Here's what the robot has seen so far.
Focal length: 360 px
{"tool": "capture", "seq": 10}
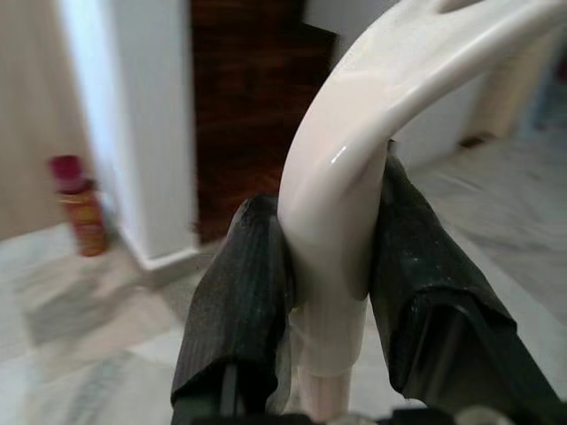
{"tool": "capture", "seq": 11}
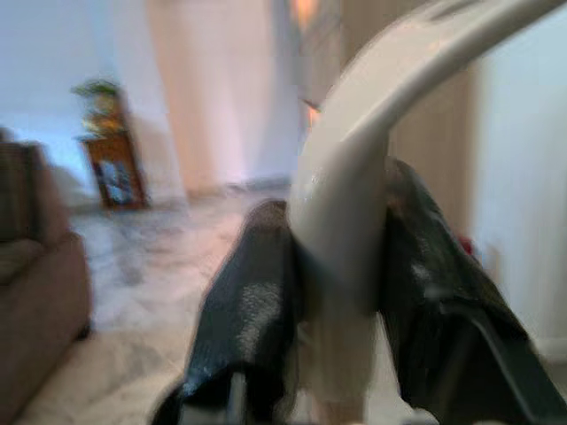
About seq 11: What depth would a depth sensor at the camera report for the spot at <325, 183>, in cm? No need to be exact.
7 centimetres.
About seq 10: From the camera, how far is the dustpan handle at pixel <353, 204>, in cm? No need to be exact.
6 centimetres.
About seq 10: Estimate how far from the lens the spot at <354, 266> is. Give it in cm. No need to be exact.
7 centimetres.
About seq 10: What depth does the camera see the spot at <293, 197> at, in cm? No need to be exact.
7 centimetres.
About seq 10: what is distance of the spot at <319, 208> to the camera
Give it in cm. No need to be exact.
6 centimetres.
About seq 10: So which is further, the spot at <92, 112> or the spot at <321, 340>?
The spot at <92, 112>.
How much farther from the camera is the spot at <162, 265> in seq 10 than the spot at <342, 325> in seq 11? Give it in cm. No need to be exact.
89 centimetres.
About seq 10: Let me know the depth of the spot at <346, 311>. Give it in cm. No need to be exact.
8 centimetres.
